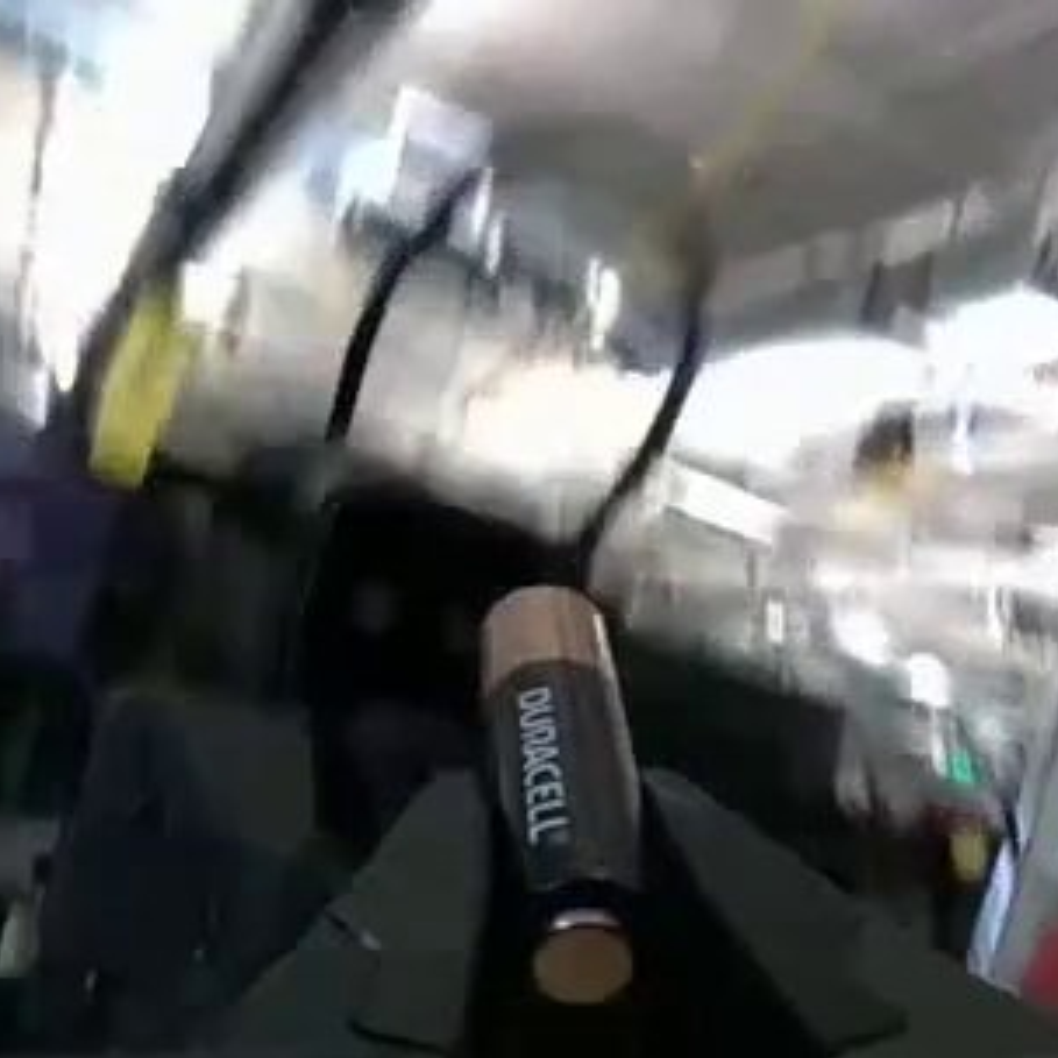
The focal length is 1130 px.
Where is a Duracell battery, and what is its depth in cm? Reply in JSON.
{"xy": [560, 752], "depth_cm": 9.8}
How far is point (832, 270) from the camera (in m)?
3.648
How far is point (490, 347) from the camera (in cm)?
398.8
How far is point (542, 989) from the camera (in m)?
0.087
